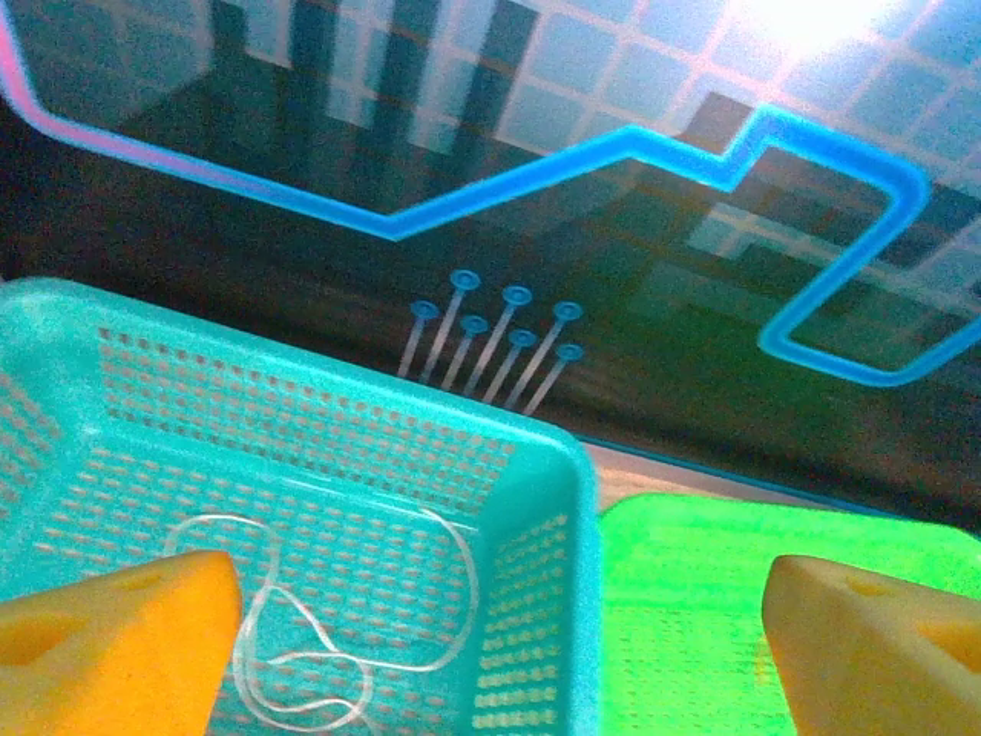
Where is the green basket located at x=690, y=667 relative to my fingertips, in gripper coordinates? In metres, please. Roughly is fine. right by 0.14, then down by 0.31, then forward by 0.21
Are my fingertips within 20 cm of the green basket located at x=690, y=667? no
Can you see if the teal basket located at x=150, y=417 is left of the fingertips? yes
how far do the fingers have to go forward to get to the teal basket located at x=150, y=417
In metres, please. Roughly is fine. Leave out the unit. 0.25
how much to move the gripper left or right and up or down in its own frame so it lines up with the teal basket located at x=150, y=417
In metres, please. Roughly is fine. left by 0.22, then down by 0.13
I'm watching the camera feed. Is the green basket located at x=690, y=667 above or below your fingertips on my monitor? below
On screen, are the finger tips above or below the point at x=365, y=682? above
